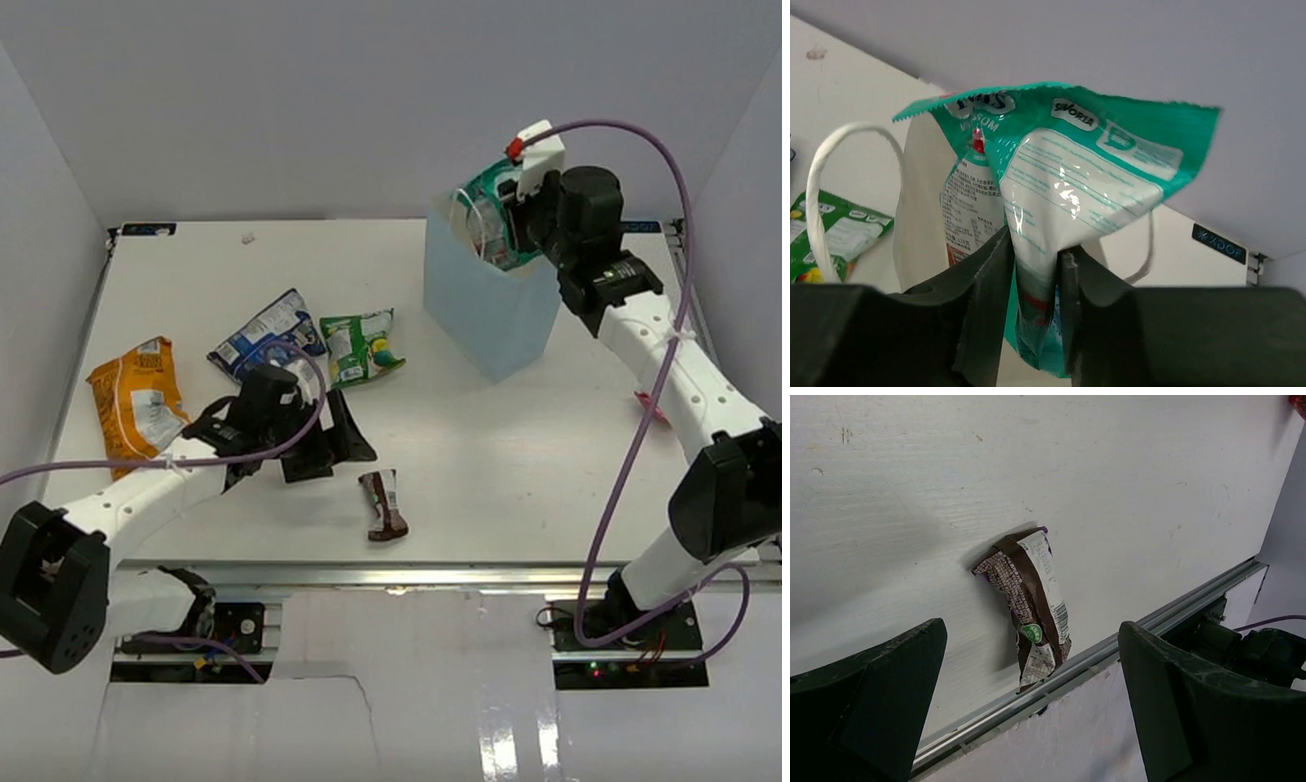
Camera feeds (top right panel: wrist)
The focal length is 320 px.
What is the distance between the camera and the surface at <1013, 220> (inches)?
Estimated at 4.7 in.
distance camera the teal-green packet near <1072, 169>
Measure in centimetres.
Estimated at 11.8 cm.
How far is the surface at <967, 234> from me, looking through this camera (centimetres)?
The surface at <967, 234> sits about 16.3 cm away.
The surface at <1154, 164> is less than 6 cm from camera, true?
no
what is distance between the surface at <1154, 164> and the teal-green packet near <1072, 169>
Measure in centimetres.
3.0 cm
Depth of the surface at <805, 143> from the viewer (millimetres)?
I'd estimate 460 mm.
